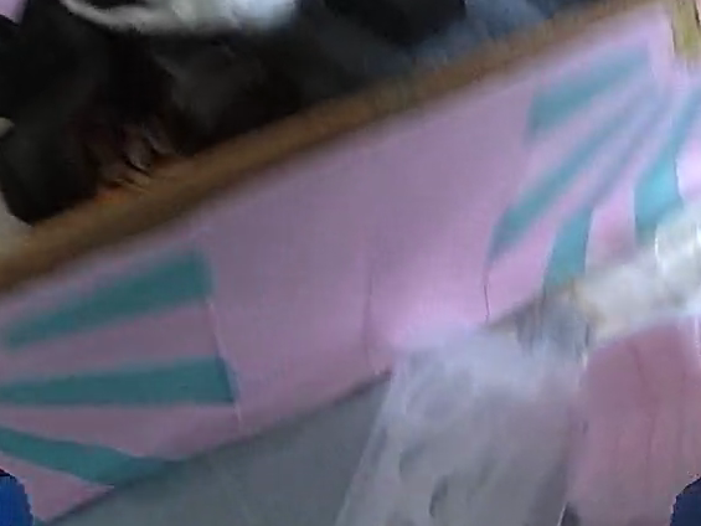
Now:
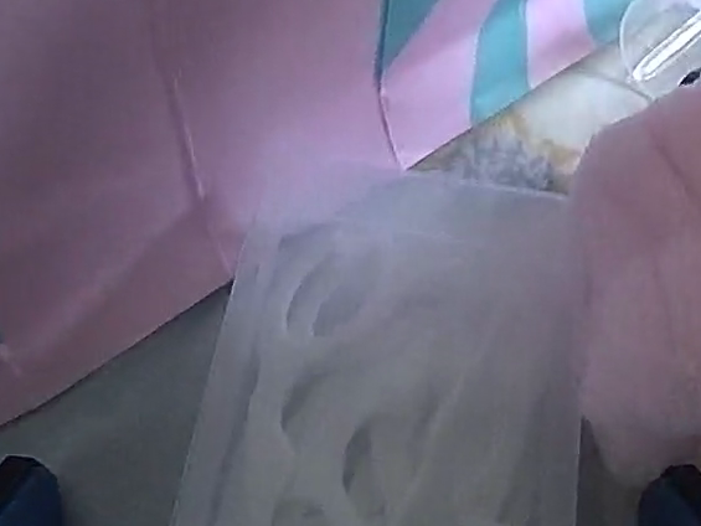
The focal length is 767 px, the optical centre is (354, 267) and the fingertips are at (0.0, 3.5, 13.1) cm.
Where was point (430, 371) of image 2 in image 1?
[486, 454]
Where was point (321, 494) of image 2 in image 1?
[415, 515]
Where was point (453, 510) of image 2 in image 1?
out of view
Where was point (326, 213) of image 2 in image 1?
[440, 349]
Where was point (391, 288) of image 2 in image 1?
[471, 400]
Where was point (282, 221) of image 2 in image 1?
[412, 349]
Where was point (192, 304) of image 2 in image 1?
[354, 390]
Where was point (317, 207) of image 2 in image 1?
[437, 343]
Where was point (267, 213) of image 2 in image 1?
[410, 347]
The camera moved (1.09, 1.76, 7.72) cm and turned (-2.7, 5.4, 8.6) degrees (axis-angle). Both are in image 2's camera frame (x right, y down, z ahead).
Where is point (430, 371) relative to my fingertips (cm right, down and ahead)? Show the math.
Match in image 1: (486, 454)
Lens distortion: too large to triangulate
Estimated depth ~ 12.4 cm
Right of the camera = (x - centre x) * depth / focal length = (430 - 354) * 12.4 / 767 = 1.2 cm
Down from the camera = (y - centre y) * depth / focal length = (371 - 267) * 12.4 / 767 = 1.7 cm
Offset = (right, down, depth) - fingertips = (1.2, 1.7, 12.4) - (0.0, 3.5, 13.1) = (1.2, -1.8, -0.7) cm
Between the fingers? no
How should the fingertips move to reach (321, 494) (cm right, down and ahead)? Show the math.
Match in image 1: (415, 515)
Lens distortion: too large to triangulate
Estimated depth ~ 11.3 cm
Right of the camera ~ -0.5 cm
Down from the camera ~ 3.5 cm
Offset = (right, down, depth) - fingertips = (-0.5, 3.5, 11.3) - (0.0, 3.5, 13.1) = (-0.5, 0.0, -1.8) cm
Between the fingers? yes
